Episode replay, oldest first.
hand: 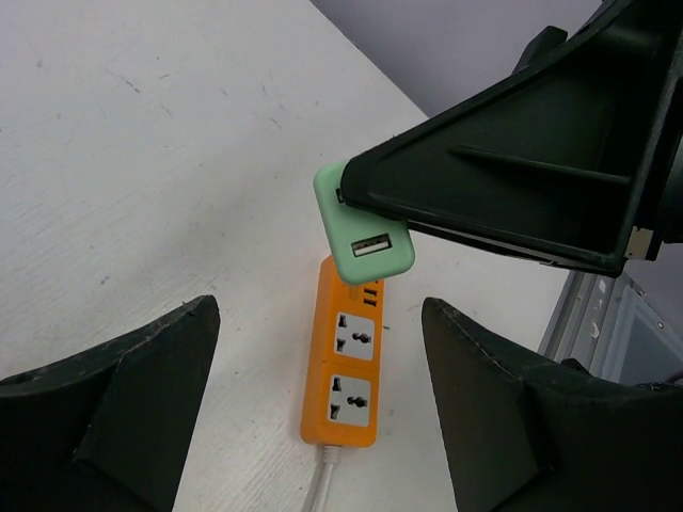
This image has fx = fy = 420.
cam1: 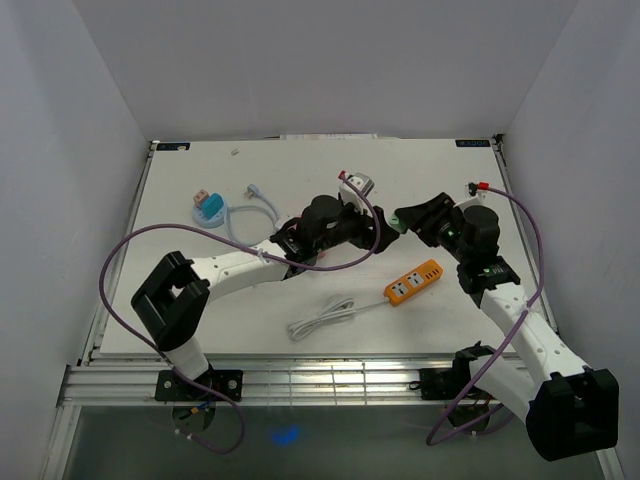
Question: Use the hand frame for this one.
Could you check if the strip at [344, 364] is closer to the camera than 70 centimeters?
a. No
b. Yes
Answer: b. Yes

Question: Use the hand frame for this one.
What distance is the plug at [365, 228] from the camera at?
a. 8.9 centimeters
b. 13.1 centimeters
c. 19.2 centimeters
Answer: b. 13.1 centimeters

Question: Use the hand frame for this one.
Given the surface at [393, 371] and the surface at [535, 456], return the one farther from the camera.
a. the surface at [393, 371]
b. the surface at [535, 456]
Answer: a. the surface at [393, 371]

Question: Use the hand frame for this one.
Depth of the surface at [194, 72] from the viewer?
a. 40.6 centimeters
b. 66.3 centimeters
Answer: a. 40.6 centimeters

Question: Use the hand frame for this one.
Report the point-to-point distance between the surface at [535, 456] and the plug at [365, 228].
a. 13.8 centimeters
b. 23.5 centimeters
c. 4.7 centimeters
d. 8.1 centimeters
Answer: d. 8.1 centimeters

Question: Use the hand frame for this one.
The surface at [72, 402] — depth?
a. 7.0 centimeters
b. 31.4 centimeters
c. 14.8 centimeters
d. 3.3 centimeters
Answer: a. 7.0 centimeters

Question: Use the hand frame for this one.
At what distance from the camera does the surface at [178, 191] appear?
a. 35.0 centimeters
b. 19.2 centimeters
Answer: a. 35.0 centimeters

